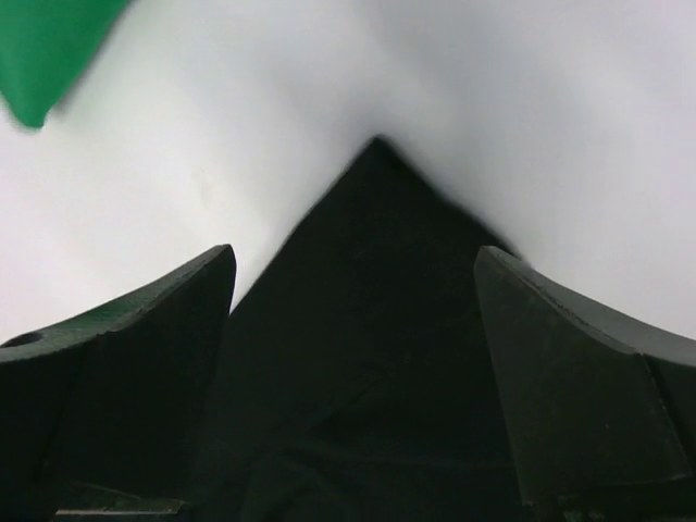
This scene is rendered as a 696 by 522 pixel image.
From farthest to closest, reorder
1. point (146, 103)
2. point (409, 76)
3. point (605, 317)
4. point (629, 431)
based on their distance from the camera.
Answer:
point (146, 103) > point (409, 76) > point (605, 317) > point (629, 431)

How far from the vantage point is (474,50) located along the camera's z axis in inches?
8.45

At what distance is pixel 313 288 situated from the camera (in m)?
0.267

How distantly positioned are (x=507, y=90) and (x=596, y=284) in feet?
0.359

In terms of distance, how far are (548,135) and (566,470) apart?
17.1 centimetres

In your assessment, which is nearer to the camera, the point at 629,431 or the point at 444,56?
the point at 629,431

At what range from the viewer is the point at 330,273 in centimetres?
26.1

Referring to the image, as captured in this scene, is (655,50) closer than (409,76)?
Yes

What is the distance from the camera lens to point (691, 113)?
0.605ft

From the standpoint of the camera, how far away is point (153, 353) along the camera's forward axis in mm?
89

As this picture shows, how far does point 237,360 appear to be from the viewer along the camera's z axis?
1.001 feet

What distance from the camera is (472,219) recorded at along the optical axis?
0.226m

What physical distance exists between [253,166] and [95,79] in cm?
14.3

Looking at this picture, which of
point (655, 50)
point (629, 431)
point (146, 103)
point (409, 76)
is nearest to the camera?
point (629, 431)

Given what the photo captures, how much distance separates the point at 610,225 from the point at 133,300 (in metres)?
0.211

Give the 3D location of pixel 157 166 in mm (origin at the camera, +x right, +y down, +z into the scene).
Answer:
(-148, -68, 315)

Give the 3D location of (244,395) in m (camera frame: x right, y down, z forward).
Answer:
(-0.081, 0.105, 0.311)

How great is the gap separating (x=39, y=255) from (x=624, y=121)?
1.582ft

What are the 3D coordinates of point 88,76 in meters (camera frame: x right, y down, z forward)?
(-0.194, -0.132, 0.305)

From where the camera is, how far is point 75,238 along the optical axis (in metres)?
0.372

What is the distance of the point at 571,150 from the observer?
0.205m

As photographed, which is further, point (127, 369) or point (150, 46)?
point (150, 46)

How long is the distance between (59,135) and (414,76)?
30.8 cm
